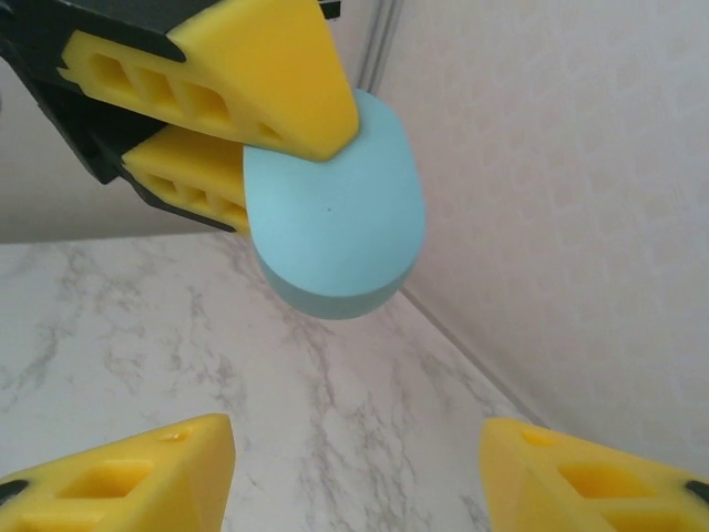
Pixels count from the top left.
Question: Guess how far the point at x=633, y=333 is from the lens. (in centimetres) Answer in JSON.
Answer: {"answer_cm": 48.8}

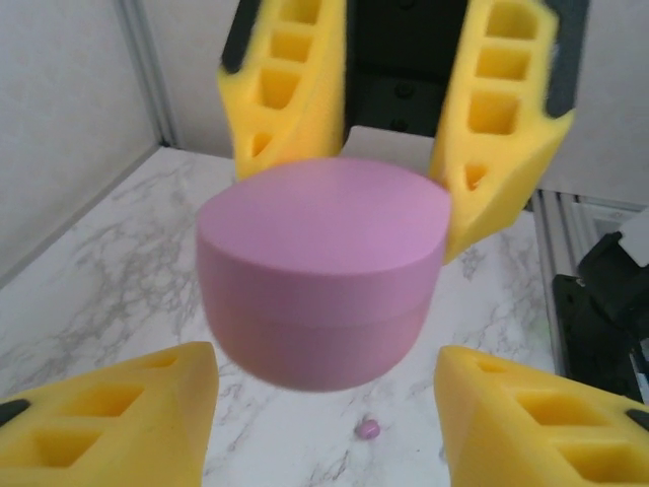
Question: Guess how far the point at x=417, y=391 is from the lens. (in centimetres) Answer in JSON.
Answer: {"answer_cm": 42.7}

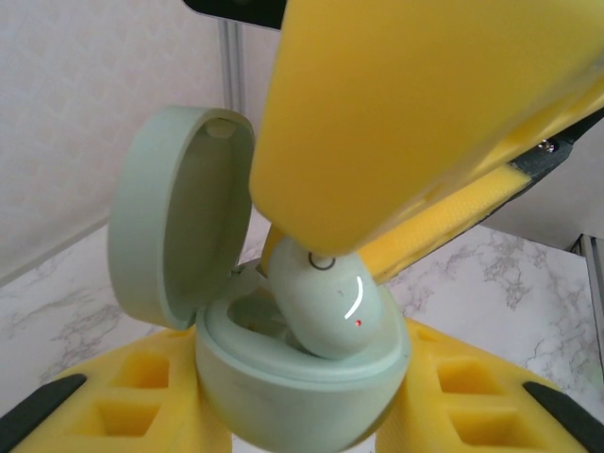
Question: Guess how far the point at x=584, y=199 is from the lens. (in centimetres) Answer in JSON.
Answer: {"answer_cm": 60.8}

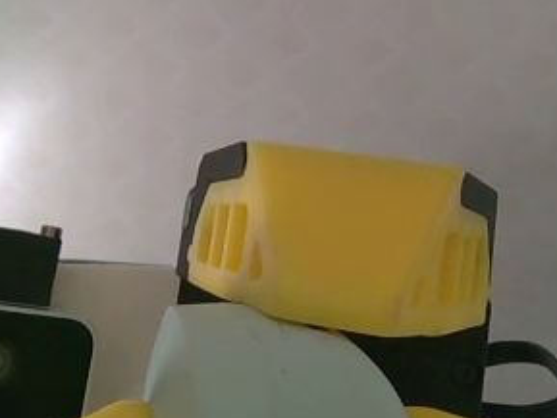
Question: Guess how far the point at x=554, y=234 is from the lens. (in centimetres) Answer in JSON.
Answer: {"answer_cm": 73.1}

